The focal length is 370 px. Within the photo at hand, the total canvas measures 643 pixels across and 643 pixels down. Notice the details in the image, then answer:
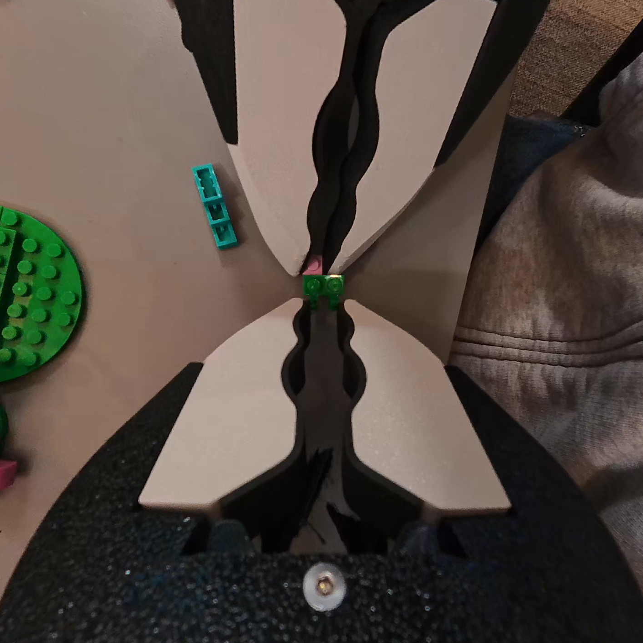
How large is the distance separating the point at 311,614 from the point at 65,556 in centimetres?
3.9

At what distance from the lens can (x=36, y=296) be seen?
13.4 centimetres

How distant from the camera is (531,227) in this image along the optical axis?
0.745 feet

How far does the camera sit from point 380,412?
0.081m

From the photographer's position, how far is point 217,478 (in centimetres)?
6.6

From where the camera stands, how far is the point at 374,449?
0.073 meters

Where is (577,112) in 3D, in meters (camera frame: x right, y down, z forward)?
(0.264, -0.214, 0.386)

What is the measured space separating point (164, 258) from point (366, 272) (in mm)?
82

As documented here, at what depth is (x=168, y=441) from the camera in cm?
7.3

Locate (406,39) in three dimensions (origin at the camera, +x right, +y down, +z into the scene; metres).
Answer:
(0.021, -0.069, 0.093)

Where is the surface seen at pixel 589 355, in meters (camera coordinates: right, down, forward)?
(0.127, 0.017, 0.175)

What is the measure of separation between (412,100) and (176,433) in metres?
0.104

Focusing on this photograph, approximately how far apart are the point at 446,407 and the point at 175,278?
11.2 centimetres

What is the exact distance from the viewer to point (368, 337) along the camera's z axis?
0.344ft

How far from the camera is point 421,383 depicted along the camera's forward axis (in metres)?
0.089

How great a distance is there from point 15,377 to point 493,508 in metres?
0.155

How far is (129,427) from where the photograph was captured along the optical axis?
0.076 metres

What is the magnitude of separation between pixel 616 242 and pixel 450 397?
0.130 m
